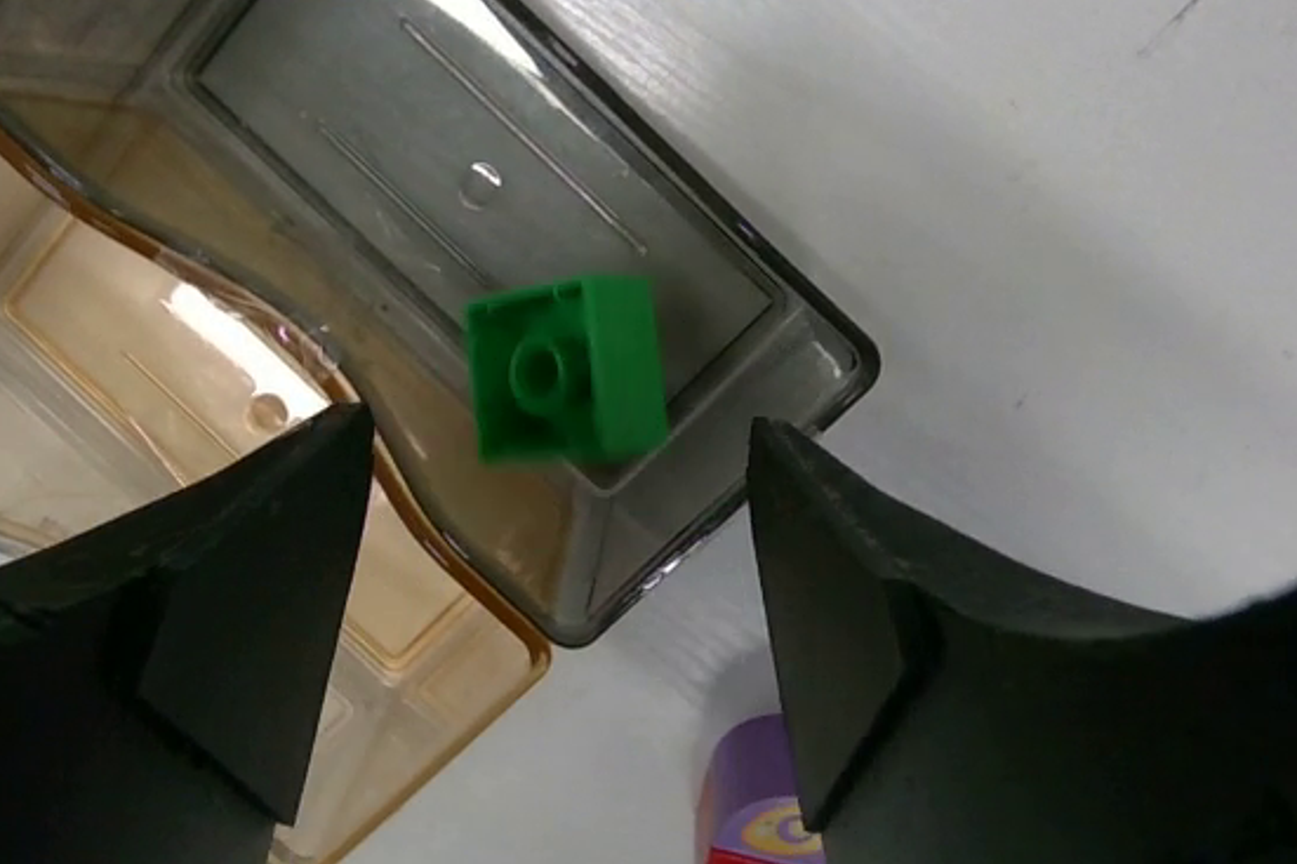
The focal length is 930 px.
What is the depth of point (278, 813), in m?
0.110
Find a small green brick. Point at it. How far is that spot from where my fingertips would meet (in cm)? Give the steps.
Where the fingertips would meet: pixel (553, 434), depth ≈ 14.9 cm
Small green brick: pixel (561, 356), depth ≈ 18.8 cm
Ahead = object depth - fingertip depth = 18.8 - 14.9 = 3.9 cm
Right of the fingertips ≈ 0.0 cm
Down from the fingertips ≈ -1.1 cm
Distance = √(ahead² + right² + down²) = √(3.9² + 0.0² + (-1.1)²) = 4.1 cm
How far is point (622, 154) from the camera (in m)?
0.214
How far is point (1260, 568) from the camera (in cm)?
21.5
